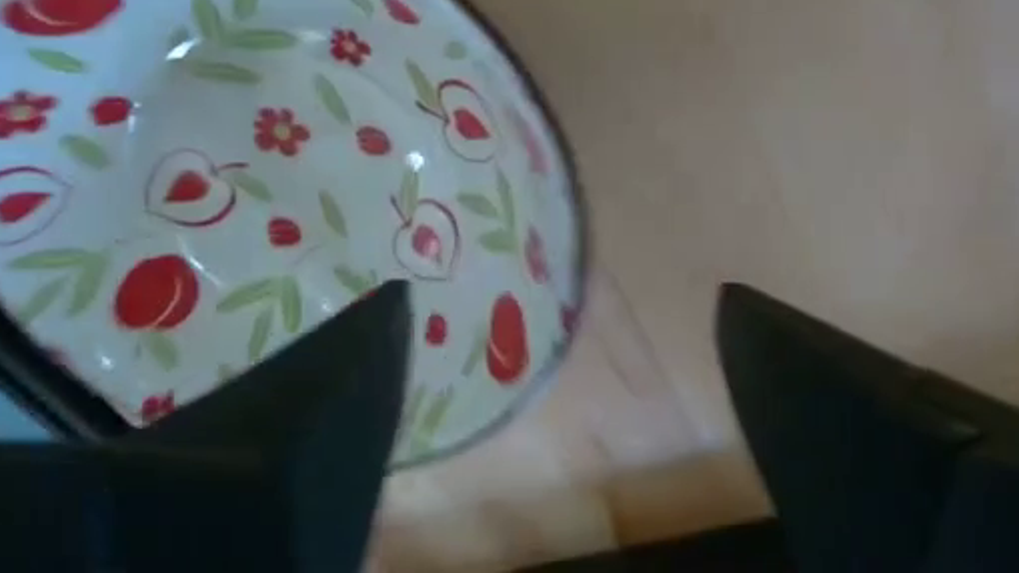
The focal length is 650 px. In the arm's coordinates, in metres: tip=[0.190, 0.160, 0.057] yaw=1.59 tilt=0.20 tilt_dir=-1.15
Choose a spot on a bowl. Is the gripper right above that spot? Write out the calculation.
Bowl: at (241, 135)
Going straight down, the gripper lands at: (585, 226)
Gap right in the picture ≈ -0.075 m
Gap up in the picture ≈ 0.019 m
Picture right, in the arm's axes = (cos(yaw), sin(yaw)) = (cos(1.59), sin(1.59)) = (-0.019, 1.000)
Picture up, in the arm's axes = (-sin(yaw), cos(yaw)) = (-1.000, -0.019)
Move = gap right × picture right + gap up × picture up = -0.075 × (-0.019, 1.000) + 0.019 × (-1.000, -0.019) = (-0.018, -0.075) m
New position = tip + move = (0.190, 0.160) + (-0.018, -0.075) = (0.172, 0.085) m
Distance to move = √((-0.018)² + (-0.075)²) = 0.077 m
Lined up (within 0.02 m)? 0.077 ≥ 0.02, so no
